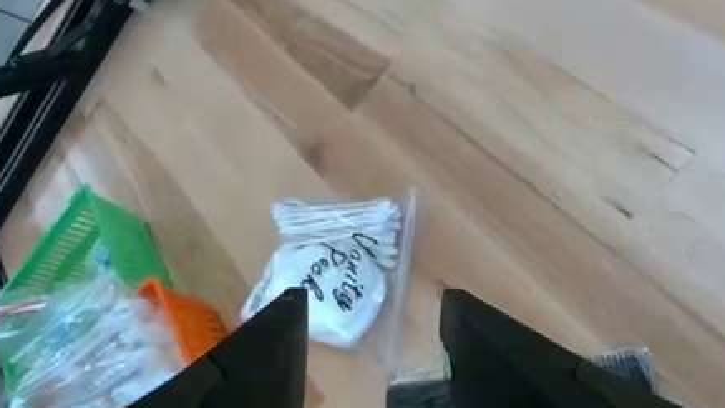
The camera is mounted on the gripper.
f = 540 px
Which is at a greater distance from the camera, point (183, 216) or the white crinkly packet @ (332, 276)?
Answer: Point (183, 216) is the more distant one.
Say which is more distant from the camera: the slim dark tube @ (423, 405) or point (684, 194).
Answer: the slim dark tube @ (423, 405)
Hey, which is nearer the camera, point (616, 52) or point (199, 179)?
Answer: Point (616, 52), by the look of it.
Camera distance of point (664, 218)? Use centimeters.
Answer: 24.0 centimeters.
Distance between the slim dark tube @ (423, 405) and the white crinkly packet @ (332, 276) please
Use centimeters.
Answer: Around 8.2 centimeters, point to point.
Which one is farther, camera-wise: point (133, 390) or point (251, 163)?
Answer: Point (251, 163), by depth.
